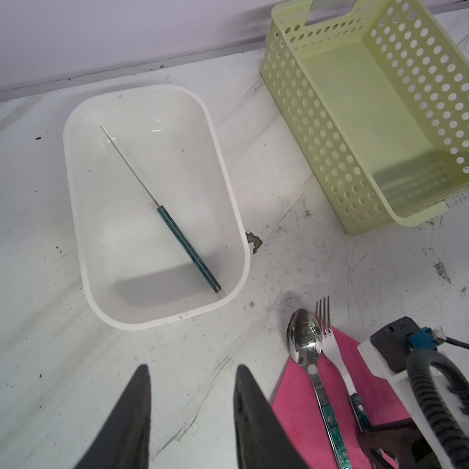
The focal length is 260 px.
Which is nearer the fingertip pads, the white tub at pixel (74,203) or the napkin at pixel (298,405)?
the white tub
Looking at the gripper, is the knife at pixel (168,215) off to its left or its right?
left
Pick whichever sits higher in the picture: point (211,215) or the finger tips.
point (211,215)
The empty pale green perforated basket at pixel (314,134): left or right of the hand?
right
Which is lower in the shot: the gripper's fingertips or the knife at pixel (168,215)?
the gripper's fingertips
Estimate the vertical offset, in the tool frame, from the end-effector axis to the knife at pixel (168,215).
3.9 centimetres down
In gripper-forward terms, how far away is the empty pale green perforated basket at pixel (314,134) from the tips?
28.9 centimetres
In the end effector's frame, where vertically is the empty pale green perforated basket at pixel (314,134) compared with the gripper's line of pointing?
3.9 centimetres up
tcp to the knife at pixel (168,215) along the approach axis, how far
22.9 centimetres
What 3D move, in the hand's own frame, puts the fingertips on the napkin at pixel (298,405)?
11.4 centimetres right, 20.0 centimetres down, 11.4 centimetres forward
